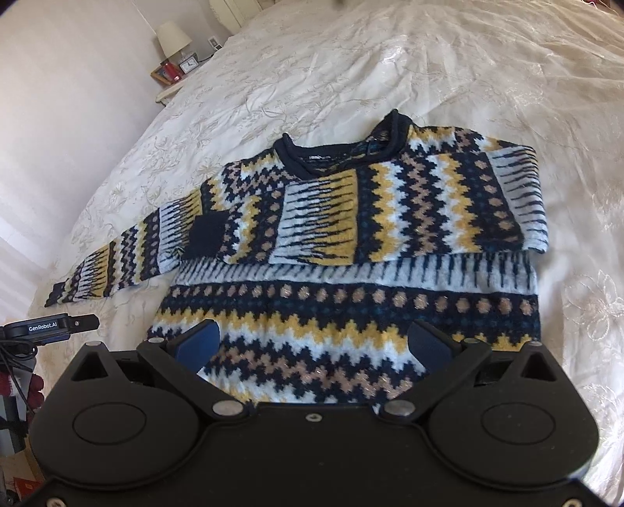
Measured from the camera, the spot at pixel (517,249) is 7.4 in away.
From the viewpoint of this photo, the spot at pixel (139,43) is 49.1 in away.
Weighing the spot at pixel (150,58) against the spot at pixel (527,336) for camera distance, the nearer is the spot at pixel (527,336).
